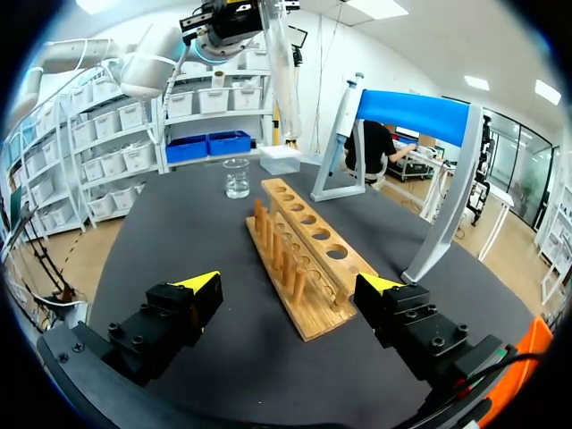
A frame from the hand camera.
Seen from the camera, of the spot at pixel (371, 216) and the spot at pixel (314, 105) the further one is the spot at pixel (314, 105).
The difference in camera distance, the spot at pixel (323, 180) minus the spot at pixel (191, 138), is -145 centimeters.
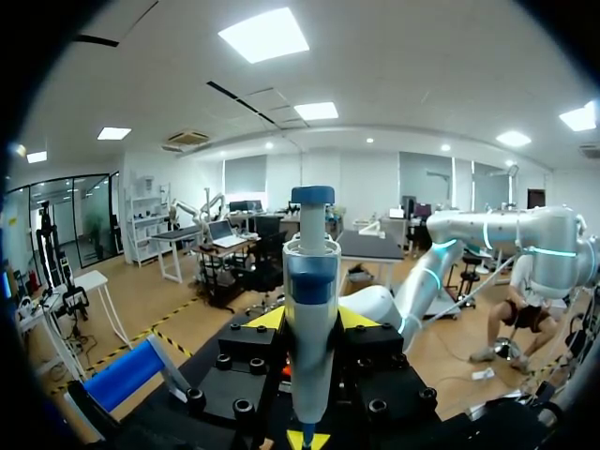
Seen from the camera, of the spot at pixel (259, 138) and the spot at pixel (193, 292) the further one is the spot at pixel (259, 138).
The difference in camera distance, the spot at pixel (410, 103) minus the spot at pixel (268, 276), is 27 centimeters.
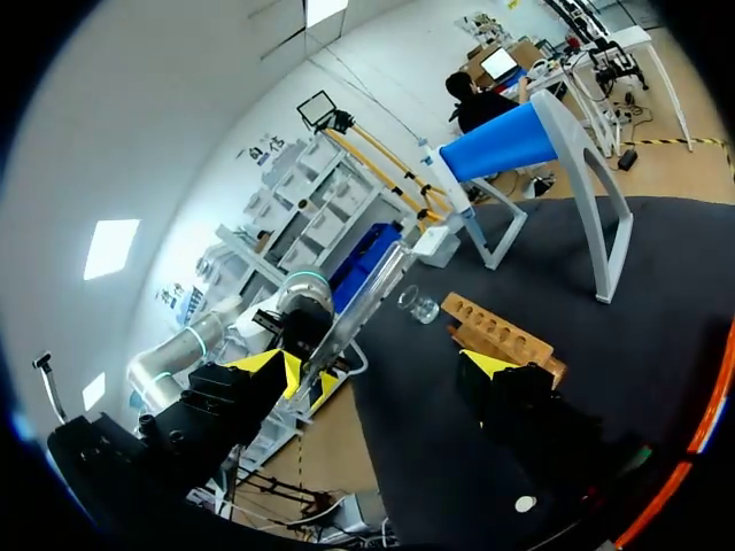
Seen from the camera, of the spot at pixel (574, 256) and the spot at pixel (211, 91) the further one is the spot at pixel (211, 91).
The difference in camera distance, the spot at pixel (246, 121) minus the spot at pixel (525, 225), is 156 centimeters.
